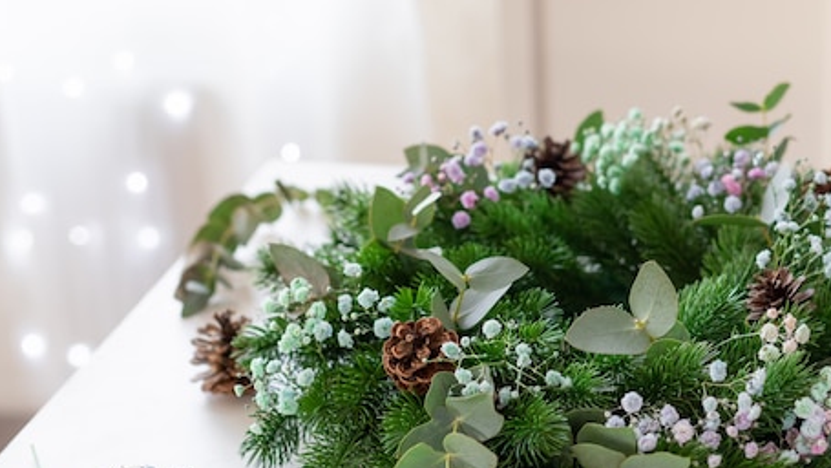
Q1. Distance from camera: which is greater, the pine cone seen at (221, 355) or the christmas wreath seen at (616, 348)?
a. the pine cone
b. the christmas wreath
A1. a.

Q2. Distance from camera: which is greater, the eucalyptus sprig seen at (227, 242) or the spot at (808, 311)?
a. the eucalyptus sprig seen at (227, 242)
b. the spot at (808, 311)
A2. a.

Q3. Distance from camera: which is greater, the spot at (289, 313) or the spot at (307, 214)?
a. the spot at (289, 313)
b. the spot at (307, 214)
A3. b.

Q4. Give the 3D distance separating the spot at (307, 214) and the spot at (307, 372).
a. 11.1 cm
b. 57.4 cm
c. 19.2 cm
d. 33.2 cm
A4. d.

Q5. Report the depth value at the spot at (307, 372).
a. 198.2 cm
b. 97.6 cm
A5. b.

